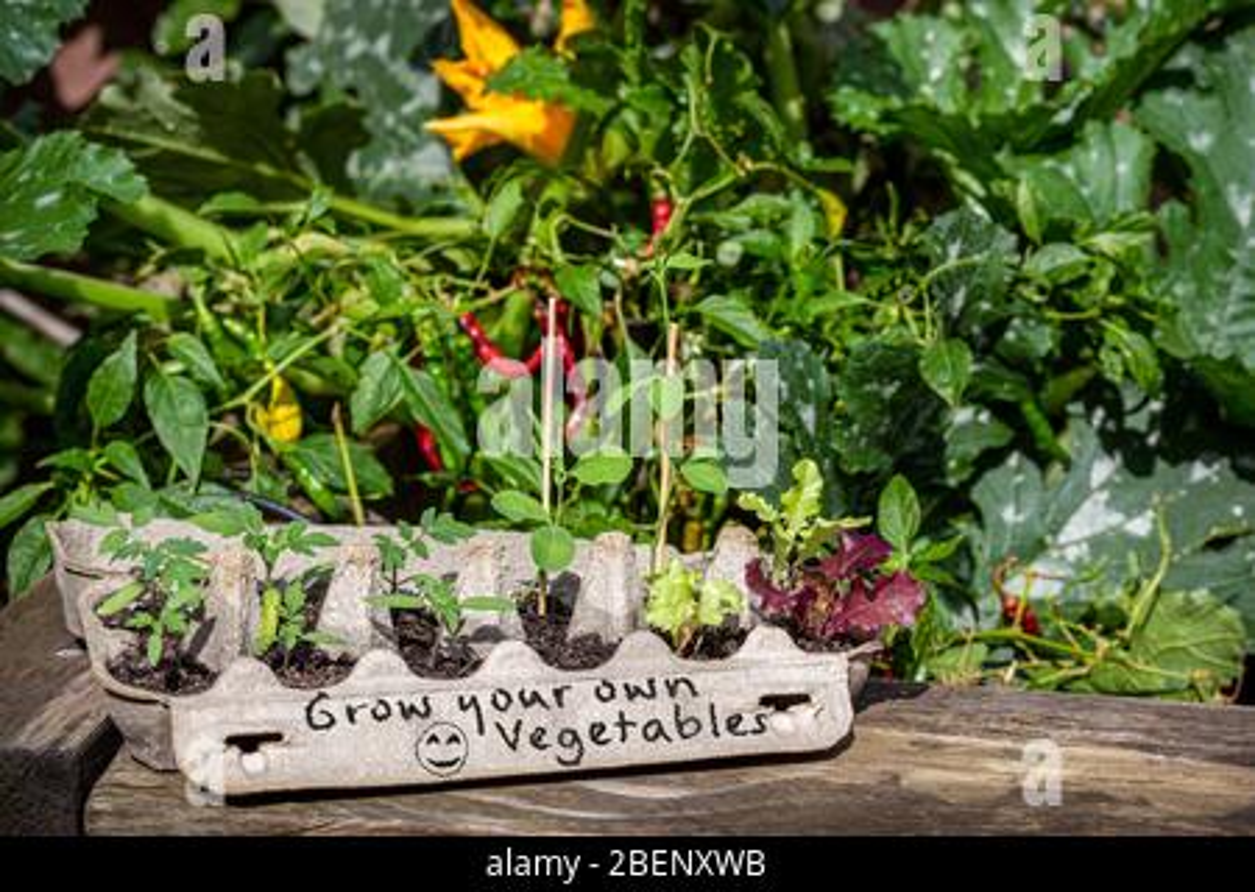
Check the length of the egg carton seen at x=469, y=706.
A. 594 mm
B. 1200 mm
C. 294 mm
D. 145 mm
C

Wider than 32 mm? I mean the lettuce seedling seen at x=835, y=564.
A. No
B. Yes
B

Depth to the lettuce seedling seen at x=835, y=564, please.
A. 665 mm
B. 1080 mm
C. 410 mm
D. 1752 mm
B

How much jaw opening does the small sprout seen at x=157, y=589 require?
A. 16 mm
B. 46 mm
C. 32 mm
D. 22 mm
B

